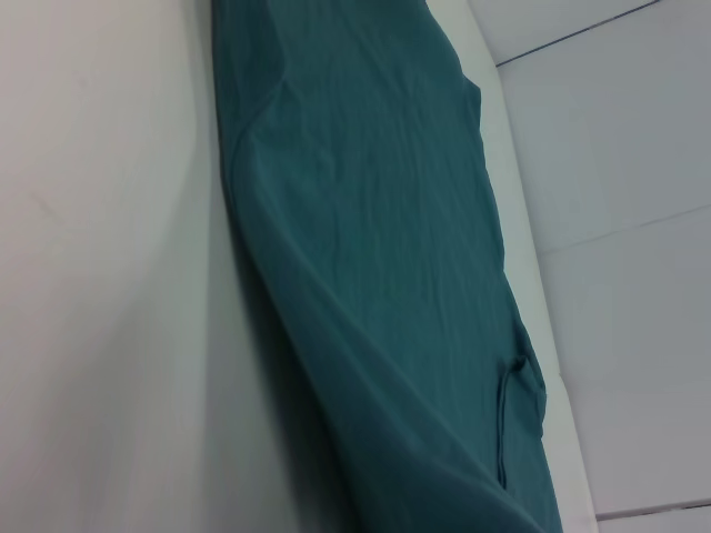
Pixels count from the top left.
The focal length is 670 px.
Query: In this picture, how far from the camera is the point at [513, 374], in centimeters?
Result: 58.8cm
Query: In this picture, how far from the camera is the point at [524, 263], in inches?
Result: 35.0in
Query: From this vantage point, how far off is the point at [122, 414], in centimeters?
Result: 18.2cm
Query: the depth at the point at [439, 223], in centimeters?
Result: 53.0cm
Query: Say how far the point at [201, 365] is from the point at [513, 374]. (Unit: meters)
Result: 0.420m
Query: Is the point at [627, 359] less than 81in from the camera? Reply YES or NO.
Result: YES
